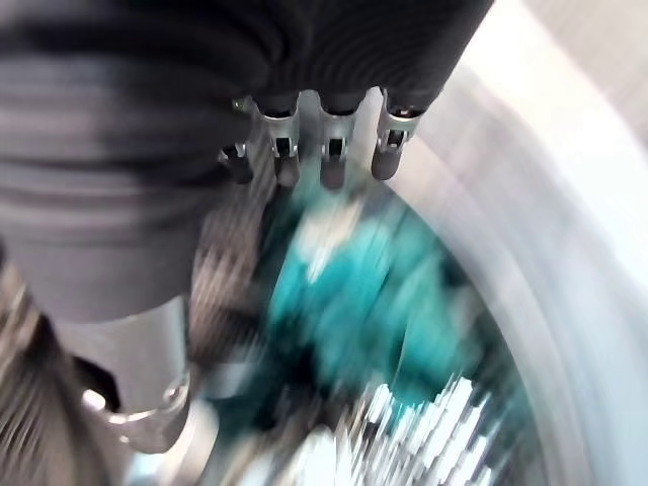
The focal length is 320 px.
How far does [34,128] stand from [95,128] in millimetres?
10

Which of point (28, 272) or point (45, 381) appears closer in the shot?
point (28, 272)

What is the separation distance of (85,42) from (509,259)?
19.1cm

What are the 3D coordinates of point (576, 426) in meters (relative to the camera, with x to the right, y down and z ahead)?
(0.128, 0.080, 0.152)

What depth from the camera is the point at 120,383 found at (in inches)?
2.80

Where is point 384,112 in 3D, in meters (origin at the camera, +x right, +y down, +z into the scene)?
(0.028, -0.054, 0.120)

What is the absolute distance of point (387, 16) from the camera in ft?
0.223

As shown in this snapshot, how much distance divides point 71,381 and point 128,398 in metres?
0.088

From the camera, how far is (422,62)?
0.085m

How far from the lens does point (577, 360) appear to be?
159 millimetres

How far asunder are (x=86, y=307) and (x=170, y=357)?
2.4 centimetres

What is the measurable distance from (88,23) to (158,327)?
0.054 metres

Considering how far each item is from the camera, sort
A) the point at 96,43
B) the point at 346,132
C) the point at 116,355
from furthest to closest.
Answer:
1. the point at 346,132
2. the point at 116,355
3. the point at 96,43

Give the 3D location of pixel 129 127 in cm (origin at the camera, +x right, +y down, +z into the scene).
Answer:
(-2.5, -1.9, 4.5)

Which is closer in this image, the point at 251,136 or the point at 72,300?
the point at 72,300

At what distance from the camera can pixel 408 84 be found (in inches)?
3.60

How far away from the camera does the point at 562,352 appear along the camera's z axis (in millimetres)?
161

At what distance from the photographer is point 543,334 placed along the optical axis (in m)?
0.163

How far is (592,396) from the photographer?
15.4 cm

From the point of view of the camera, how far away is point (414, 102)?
0.105m

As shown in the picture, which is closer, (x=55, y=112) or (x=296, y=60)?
(x=55, y=112)

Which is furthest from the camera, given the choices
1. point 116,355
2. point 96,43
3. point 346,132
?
point 346,132
